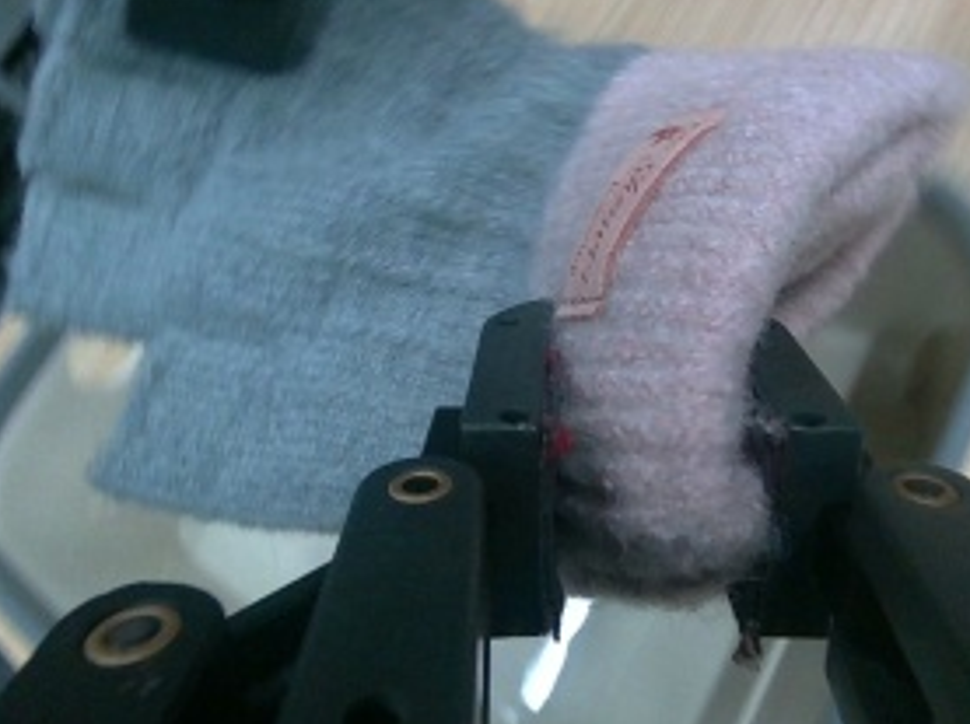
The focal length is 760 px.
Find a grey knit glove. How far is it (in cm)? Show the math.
Position in the image: (288, 253)
Edges: (23, 165), (816, 323)
Size in pixels = sqrt((816 - 23)**2 + (323 - 165)**2) = 809 px
Physical size ~ 14.5 cm
Distance = focal length * physical size / size in pixels = 760 * 14.5 / 809 = 13.6 cm
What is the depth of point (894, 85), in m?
0.119
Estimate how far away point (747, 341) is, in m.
0.092
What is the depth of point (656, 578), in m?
0.085
